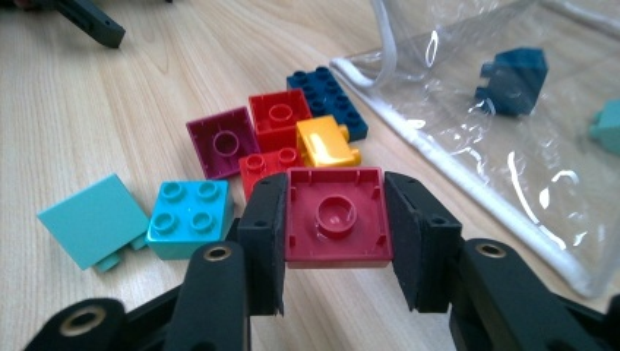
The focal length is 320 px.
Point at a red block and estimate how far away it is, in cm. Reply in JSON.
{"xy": [337, 234], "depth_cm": 9.0}
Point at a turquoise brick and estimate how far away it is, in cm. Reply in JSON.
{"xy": [97, 223], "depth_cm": 13.5}
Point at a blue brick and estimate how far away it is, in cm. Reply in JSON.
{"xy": [326, 97], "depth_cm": 20.4}
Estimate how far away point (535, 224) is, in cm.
15.9
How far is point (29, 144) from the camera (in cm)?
18.9
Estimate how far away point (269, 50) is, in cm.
25.4
